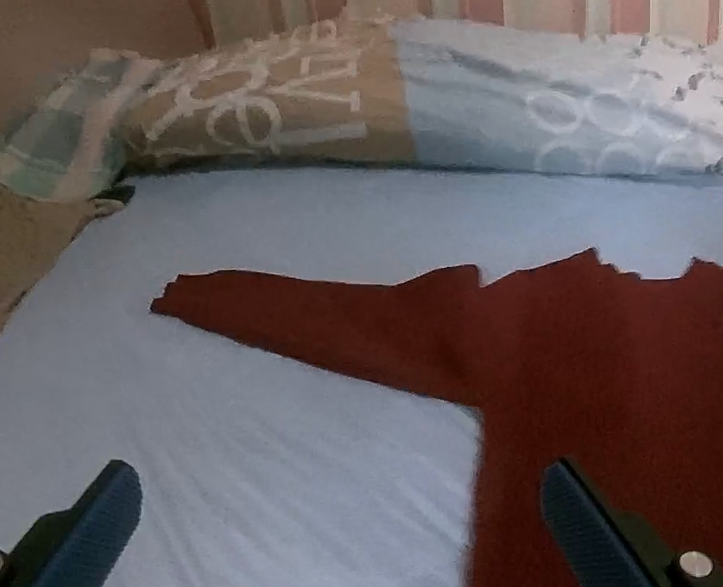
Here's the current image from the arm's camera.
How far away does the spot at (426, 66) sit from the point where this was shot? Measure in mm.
Maybe 755 millimeters.
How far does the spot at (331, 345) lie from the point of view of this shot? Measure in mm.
That's 460 millimeters.
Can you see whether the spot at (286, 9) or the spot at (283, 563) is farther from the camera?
The spot at (286, 9) sits farther back.
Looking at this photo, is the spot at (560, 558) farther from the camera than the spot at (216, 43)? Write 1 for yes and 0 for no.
0
